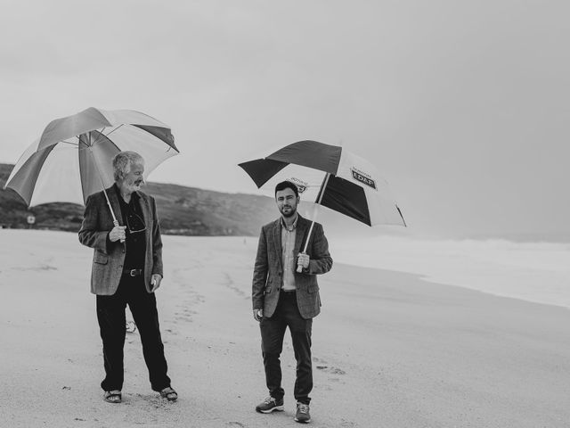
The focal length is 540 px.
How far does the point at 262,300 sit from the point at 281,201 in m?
0.67

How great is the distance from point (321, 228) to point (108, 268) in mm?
1418

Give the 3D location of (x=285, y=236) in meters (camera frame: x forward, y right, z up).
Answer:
(3.68, 0.00, -0.15)

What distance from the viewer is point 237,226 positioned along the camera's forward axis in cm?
2356

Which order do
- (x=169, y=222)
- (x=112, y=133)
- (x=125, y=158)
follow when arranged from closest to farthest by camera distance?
(x=125, y=158) < (x=112, y=133) < (x=169, y=222)

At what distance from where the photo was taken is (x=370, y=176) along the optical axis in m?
3.82

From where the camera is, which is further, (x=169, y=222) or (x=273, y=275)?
(x=169, y=222)

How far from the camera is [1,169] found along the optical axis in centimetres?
1661

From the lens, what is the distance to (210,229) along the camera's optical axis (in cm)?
2159

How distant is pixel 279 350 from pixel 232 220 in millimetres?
20059

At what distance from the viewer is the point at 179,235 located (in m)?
19.6

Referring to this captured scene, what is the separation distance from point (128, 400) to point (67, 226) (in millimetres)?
15164

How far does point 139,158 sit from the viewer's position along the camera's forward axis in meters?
3.53

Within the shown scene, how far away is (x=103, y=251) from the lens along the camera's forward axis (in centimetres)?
342

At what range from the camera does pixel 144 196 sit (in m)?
3.69

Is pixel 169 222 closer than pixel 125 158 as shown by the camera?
No

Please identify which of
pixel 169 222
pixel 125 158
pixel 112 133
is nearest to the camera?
pixel 125 158

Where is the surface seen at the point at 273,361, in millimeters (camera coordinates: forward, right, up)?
(3598, -74, -982)

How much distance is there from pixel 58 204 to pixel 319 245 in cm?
1616

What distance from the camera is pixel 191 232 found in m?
20.5

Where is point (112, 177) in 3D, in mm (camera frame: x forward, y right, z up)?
(4125, -1317, 276)

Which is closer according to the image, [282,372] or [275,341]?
[275,341]

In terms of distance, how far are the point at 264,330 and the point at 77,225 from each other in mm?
15549
